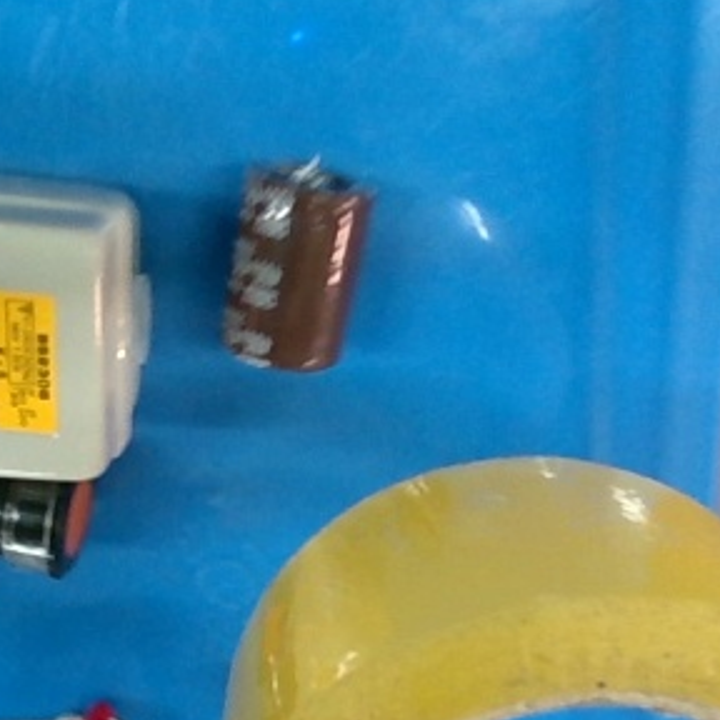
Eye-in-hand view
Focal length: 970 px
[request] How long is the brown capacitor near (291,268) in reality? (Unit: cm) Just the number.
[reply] 4.8
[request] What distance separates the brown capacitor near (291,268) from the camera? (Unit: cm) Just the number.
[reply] 21.6
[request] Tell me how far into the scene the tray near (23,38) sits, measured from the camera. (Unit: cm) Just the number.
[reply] 21.7
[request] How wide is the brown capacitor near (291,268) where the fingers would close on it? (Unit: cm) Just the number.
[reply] 2.8
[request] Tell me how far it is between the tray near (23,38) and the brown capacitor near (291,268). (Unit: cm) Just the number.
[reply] 8.0
